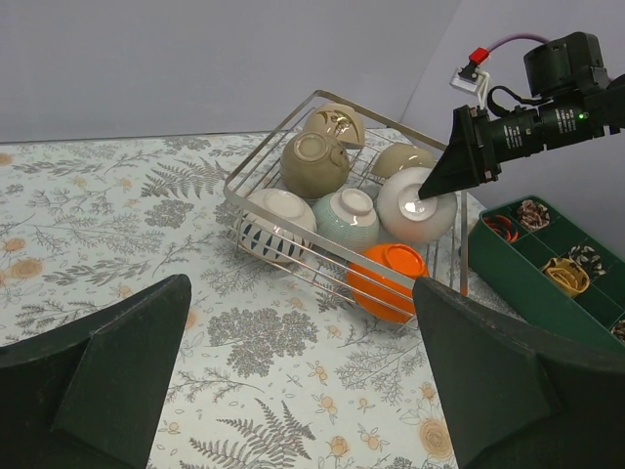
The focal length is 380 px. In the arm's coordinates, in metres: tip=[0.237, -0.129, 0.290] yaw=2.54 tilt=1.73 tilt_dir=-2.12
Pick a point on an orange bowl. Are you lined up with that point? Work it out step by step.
Orange bowl: pixel (400, 258)
Spot straight below the gripper: below the picture
Offset right in the picture ≈ 0.184 m
Offset up in the picture ≈ 0.253 m
Picture right, in the arm's axes = (cos(yaw), sin(yaw)) = (cos(2.54), sin(2.54)) = (-0.824, 0.566)
Picture up, in the arm's axes = (-sin(yaw), cos(yaw)) = (-0.566, -0.824)
Move = offset right * picture right + offset up * picture up = 0.184 * (-0.824, 0.566) + 0.253 * (-0.566, -0.824) = (-0.295, -0.104) m
Goal = tip + move = (0.237, -0.129) + (-0.295, -0.104) = (-0.058, -0.233) m
Length of the move = sqrt((-0.295)^2 + (-0.104)^2) = 0.313 m
Lined up (within 0.02 m)? 0.313 >= 0.02, so no
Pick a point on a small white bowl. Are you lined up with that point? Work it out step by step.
Small white bowl: pixel (415, 220)
Spot straight below the gripper: below the picture
Offset right in the picture ≈ 0.215 m
Offset up in the picture ≈ 0.326 m
Picture right, in the arm's axes = (cos(yaw), sin(yaw)) = (cos(2.54), sin(2.54)) = (-0.824, 0.566)
Picture up, in the arm's axes = (-sin(yaw), cos(yaw)) = (-0.566, -0.824)
Move = offset right * picture right + offset up * picture up = 0.215 * (-0.824, 0.566) + 0.326 * (-0.566, -0.824) = (-0.362, -0.147) m
Goal = tip + move = (0.237, -0.129) + (-0.362, -0.147) = (-0.125, -0.276) m
Length of the move = sqrt((-0.362)^2 + (-0.147)^2) = 0.391 m
Lined up (within 0.02 m)? 0.391 >= 0.02, so no
